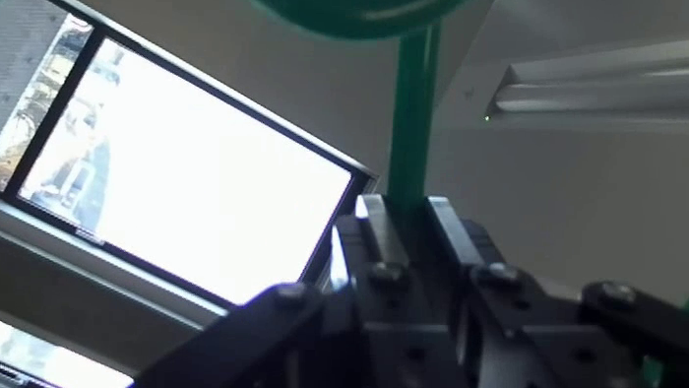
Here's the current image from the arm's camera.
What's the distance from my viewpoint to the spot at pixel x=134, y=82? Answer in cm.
335.5 cm.
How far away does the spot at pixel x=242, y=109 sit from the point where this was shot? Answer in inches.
138.3 in.
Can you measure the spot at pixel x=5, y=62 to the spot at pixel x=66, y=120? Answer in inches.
16.2 in.
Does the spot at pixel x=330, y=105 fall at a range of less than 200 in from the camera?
Yep.
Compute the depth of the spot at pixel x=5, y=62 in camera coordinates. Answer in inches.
125.0 in.
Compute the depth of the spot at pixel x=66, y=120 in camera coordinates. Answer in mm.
3276 mm.
